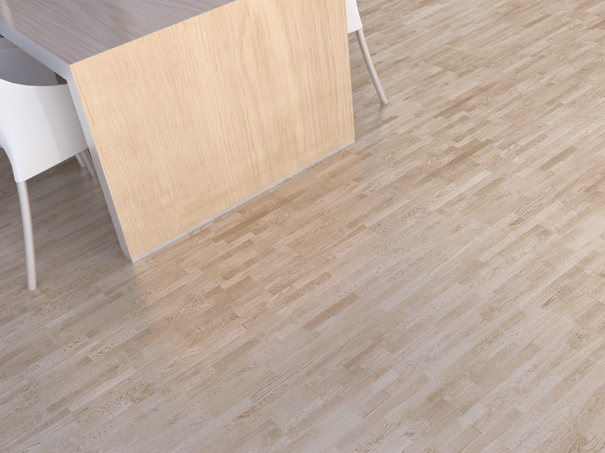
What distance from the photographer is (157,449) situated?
5.74ft

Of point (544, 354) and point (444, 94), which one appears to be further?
point (444, 94)

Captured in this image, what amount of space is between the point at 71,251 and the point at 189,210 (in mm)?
438

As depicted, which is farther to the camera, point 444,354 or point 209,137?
point 209,137

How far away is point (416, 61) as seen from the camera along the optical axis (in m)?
3.29

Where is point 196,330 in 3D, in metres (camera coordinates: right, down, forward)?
(-0.31, 0.30, 2.06)

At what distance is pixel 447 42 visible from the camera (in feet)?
11.2

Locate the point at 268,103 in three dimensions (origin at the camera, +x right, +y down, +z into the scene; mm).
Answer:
(-116, -422, 2405)

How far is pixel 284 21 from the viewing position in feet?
7.54

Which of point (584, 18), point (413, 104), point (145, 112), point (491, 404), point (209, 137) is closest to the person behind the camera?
point (491, 404)

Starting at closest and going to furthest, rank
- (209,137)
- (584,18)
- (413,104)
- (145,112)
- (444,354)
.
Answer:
(444,354) < (145,112) < (209,137) < (413,104) < (584,18)

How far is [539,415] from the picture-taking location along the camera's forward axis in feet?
5.66

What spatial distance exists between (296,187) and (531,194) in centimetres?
81

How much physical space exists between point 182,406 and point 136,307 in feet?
1.41

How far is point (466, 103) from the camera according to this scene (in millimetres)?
2931

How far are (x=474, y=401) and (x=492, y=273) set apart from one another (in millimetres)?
477

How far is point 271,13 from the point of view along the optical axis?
2250 millimetres

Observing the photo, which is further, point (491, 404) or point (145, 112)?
point (145, 112)

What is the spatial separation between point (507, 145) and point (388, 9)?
1485mm

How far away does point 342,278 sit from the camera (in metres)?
2.17

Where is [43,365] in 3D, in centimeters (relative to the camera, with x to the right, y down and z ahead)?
(-74, 40, 201)

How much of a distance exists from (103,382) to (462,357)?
0.97 m

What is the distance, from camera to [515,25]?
3485 mm
